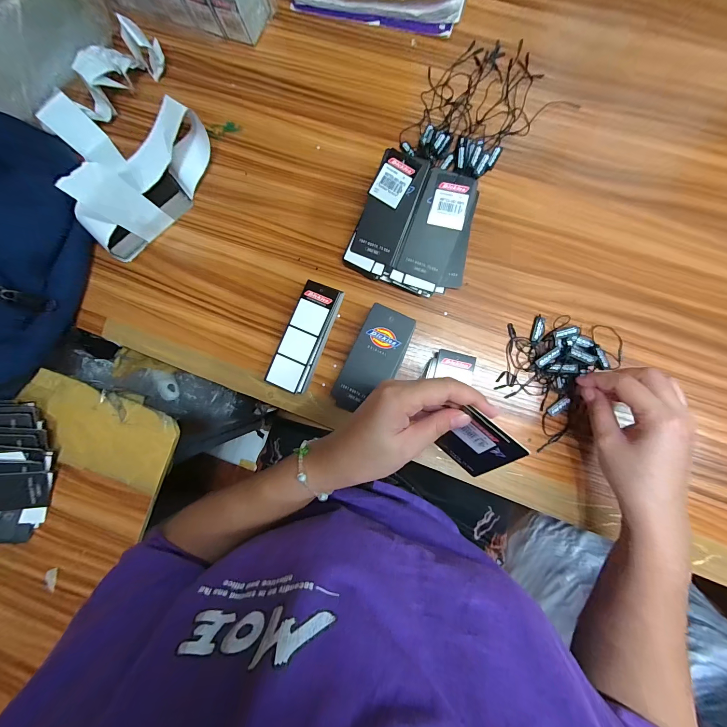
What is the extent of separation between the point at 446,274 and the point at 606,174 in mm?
210

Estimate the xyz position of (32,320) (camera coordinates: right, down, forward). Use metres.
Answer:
(-0.383, -0.050, 0.359)

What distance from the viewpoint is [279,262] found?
0.37 meters

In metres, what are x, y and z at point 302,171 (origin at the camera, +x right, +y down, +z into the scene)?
(-0.074, -0.233, 0.376)

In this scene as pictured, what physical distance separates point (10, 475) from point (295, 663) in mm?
404

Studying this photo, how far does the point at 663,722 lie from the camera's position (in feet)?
0.80

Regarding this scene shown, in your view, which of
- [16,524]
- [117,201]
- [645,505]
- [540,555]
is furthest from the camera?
[540,555]

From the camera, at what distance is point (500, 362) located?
34.0 centimetres

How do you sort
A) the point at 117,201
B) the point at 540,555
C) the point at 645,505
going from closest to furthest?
the point at 645,505, the point at 117,201, the point at 540,555

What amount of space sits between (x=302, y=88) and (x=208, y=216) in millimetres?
198

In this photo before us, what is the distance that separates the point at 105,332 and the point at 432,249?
40.6 centimetres

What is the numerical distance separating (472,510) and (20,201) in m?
0.66

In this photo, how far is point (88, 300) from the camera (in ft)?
1.26

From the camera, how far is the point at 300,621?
0.18 metres

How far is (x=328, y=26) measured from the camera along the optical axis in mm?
383

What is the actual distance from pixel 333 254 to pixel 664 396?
0.33 meters

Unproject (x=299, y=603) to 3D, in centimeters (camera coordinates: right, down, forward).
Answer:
(-3.8, 14.4, 18.6)

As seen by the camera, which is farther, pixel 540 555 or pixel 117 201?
pixel 540 555

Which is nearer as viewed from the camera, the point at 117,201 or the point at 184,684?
the point at 184,684

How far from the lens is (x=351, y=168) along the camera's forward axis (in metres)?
0.37

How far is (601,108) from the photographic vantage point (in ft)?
1.13

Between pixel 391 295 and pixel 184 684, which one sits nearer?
pixel 184 684

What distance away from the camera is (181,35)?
15.81 inches
